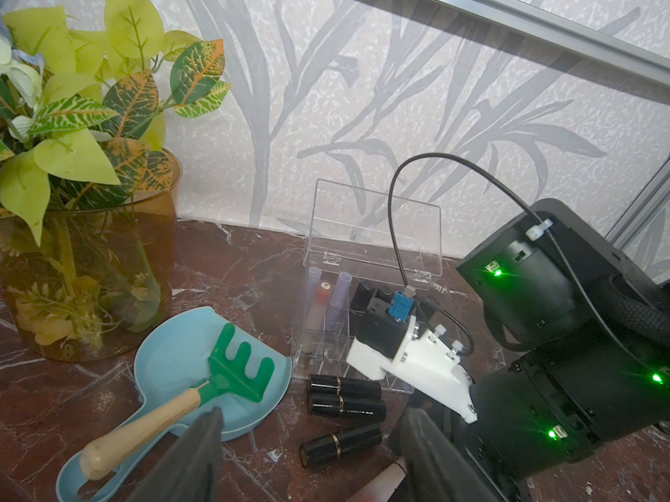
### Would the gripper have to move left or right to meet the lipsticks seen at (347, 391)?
Right.

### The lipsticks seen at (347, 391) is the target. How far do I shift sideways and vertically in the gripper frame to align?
Right 0.039 m and down 0.187 m.

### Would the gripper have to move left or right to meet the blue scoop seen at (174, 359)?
Left.

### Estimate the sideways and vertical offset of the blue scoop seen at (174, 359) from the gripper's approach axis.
Left 0.142 m and down 0.157 m.

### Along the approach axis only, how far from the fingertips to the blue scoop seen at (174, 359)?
Approximately 0.183 m.

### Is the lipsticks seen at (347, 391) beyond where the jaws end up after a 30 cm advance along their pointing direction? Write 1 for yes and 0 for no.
0

